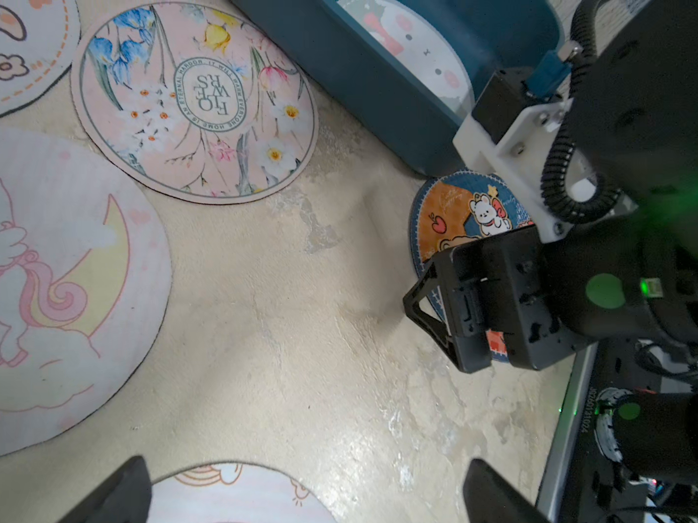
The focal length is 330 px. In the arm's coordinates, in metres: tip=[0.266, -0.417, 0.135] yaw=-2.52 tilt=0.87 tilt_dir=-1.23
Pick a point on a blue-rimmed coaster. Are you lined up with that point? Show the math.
Blue-rimmed coaster: pixel (467, 206)
Where the gripper would land if it went straight down: (256, 447)
Offset right in the picture ≈ 0.185 m
Offset up in the picture ≈ 0.191 m
Picture right, in the arm's axes = (cos(yaw), sin(yaw)) = (cos(-2.52), sin(-2.52)) = (-0.813, -0.582)
Picture up, in the arm's axes = (-sin(yaw), cos(yaw)) = (0.582, -0.813)
Move = offset right × picture right + offset up × picture up = 0.185 × (-0.813, -0.582) + 0.191 × (0.582, -0.813) = (-0.039, -0.263) m
New position = tip + move = (0.266, -0.417) + (-0.039, -0.263) = (0.227, -0.680) m
Distance to move = √((-0.039)² + (-0.263)²) = 0.266 m
Lined up (within 0.02 m)? 0.266 ≥ 0.02, so no
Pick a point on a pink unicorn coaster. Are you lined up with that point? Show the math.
Pink unicorn coaster: pixel (12, 250)
Where the gripper would land if it went straight down: (256, 447)
Offset right in the picture ≈ -0.142 m
Offset up in the picture ≈ 0.097 m
Picture right, in the arm's axes = (cos(yaw), sin(yaw)) = (cos(-2.52), sin(-2.52)) = (-0.813, -0.582)
Picture up, in the arm's axes = (-sin(yaw), cos(yaw)) = (0.582, -0.813)
Move = offset right × picture right + offset up × picture up = -0.142 × (-0.813, -0.582) + 0.097 × (0.582, -0.813) = (0.172, 0.004) m
New position = tip + move = (0.266, -0.417) + (0.172, 0.004) = (0.438, -0.413) m
Distance to move = √(0.172² + 0.004²) = 0.172 m
Lined up (within 0.02 m)? 0.172 ≥ 0.02, so no
